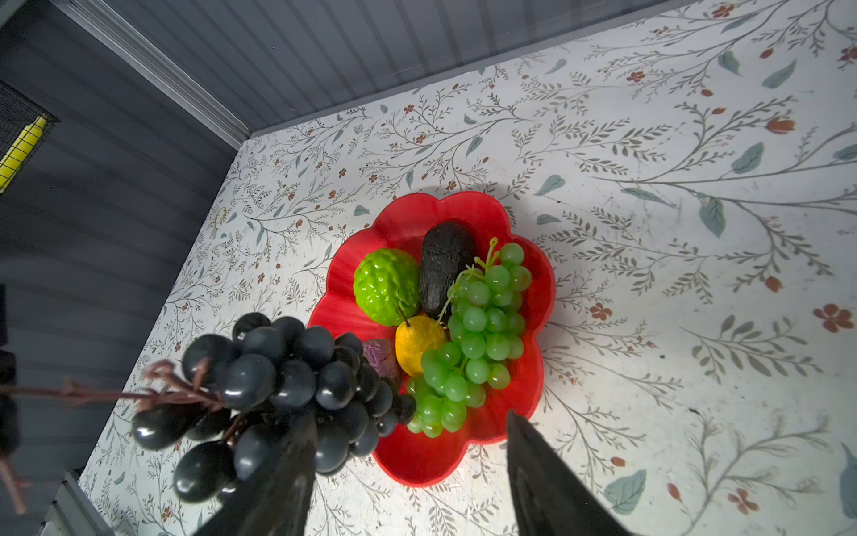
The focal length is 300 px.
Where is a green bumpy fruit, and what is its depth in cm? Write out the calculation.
Pixel: (388, 270)
Edges: (353, 287), (418, 288)
Size in pixels = sqrt((418 - 353)^2 + (288 - 287)^2) = 65 px
True size: about 6.5 cm
Depth = focal length * true size / size in pixels = 300 * 6.5 / 65 = 30.0 cm
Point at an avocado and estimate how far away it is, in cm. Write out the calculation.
Pixel: (447, 242)
Edges: (420, 294), (463, 226)
Size in pixels = sqrt((463 - 420)^2 + (294 - 226)^2) = 80 px
True size: about 7.5 cm
Depth = focal length * true size / size in pixels = 300 * 7.5 / 80 = 28.1 cm
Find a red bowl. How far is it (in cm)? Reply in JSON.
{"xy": [418, 460], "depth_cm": 24.0}
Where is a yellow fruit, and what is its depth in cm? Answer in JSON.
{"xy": [424, 336], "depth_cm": 26.3}
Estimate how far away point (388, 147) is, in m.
0.472
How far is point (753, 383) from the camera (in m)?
0.198
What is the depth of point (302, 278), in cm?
44.9
